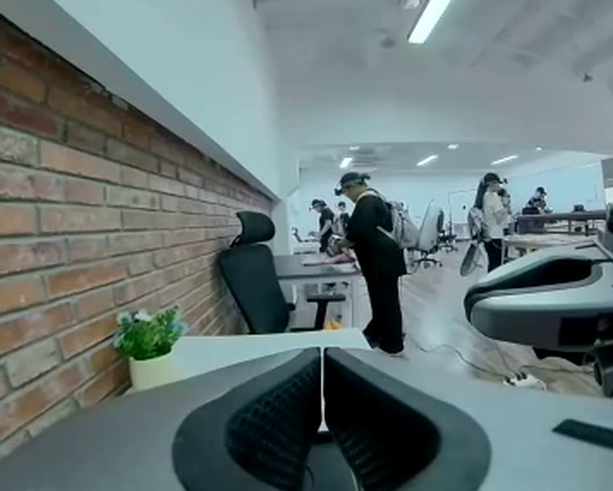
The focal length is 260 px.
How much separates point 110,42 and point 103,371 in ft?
2.194

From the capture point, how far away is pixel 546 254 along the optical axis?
6.12 inches

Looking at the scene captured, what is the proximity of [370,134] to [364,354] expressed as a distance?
139.98 inches

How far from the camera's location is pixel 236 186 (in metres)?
1.684

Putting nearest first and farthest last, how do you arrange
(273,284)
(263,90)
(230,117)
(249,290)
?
(230,117) → (249,290) → (273,284) → (263,90)

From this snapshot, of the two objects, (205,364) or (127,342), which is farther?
(205,364)

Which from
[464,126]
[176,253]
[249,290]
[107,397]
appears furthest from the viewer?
[464,126]

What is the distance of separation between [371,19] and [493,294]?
3.187 metres

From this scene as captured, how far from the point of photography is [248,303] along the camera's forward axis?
50.65 inches

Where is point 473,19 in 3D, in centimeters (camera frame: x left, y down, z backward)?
(-193.6, -262.4, -203.5)

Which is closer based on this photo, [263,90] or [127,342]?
[127,342]

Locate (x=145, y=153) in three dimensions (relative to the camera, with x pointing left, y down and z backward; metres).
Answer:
(0.487, -0.267, -0.683)

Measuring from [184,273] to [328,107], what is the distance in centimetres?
302.1

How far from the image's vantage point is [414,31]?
80.42 inches

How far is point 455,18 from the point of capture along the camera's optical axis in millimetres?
2055

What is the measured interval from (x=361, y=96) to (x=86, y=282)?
3.532 meters

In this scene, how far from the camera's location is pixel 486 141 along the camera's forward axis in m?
3.153

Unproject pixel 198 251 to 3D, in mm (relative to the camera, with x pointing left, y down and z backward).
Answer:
(459, 29, -1066)

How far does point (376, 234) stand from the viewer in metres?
1.972

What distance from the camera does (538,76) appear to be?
2.788m

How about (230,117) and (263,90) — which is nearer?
(230,117)

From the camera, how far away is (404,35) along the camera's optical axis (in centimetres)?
235.5

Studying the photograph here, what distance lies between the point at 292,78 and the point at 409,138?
5.865ft
